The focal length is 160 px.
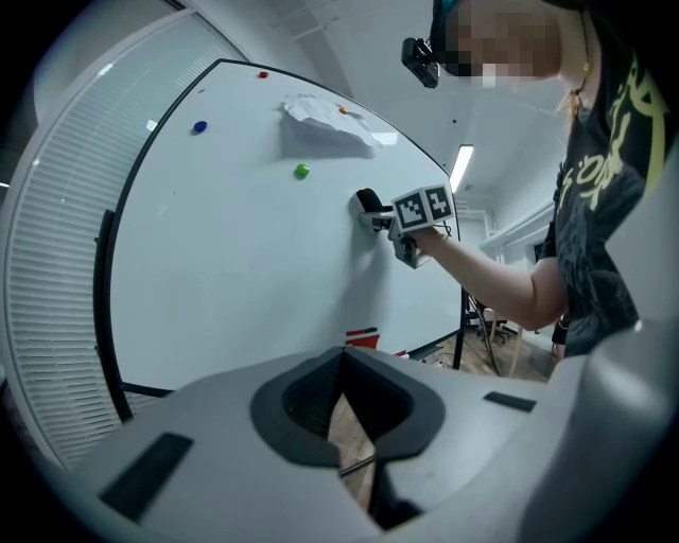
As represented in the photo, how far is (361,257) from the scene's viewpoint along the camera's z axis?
0.358 metres

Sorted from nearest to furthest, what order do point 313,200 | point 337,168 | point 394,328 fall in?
point 313,200
point 337,168
point 394,328

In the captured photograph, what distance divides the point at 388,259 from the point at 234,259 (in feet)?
1.122

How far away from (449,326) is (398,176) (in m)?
0.600

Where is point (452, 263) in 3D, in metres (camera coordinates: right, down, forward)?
(0.212, -0.011, 0.264)

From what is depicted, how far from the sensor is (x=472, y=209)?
280.5 cm

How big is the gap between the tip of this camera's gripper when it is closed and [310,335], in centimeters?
19.8

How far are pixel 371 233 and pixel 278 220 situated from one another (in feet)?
0.713

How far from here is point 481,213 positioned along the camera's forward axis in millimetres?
2690

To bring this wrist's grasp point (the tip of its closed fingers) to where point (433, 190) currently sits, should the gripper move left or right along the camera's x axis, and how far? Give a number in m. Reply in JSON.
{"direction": "right", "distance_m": 0.149}

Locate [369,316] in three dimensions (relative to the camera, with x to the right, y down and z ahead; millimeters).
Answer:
(70, 109, 356)

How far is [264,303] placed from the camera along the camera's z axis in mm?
250

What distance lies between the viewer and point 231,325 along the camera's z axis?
0.220 metres

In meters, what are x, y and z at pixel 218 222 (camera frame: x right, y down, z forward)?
(-0.200, -0.078, 0.221)

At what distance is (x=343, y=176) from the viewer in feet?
1.155

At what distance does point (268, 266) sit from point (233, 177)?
0.584 ft

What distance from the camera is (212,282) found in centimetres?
21.2

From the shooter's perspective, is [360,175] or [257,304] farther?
[360,175]

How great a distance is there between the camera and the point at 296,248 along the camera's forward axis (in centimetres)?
28.7

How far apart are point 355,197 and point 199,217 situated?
12.77 inches

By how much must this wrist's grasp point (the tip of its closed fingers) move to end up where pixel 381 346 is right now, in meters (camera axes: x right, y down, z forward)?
(0.096, 0.138, 0.257)

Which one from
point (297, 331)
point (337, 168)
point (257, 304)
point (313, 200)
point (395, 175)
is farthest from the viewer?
point (395, 175)

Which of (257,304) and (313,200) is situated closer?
(257,304)

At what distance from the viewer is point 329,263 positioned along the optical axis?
318 mm

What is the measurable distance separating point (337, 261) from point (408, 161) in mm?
509

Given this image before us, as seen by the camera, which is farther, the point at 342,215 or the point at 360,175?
the point at 360,175

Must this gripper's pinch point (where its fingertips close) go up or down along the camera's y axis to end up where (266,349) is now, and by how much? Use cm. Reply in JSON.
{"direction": "down", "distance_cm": 8.4}
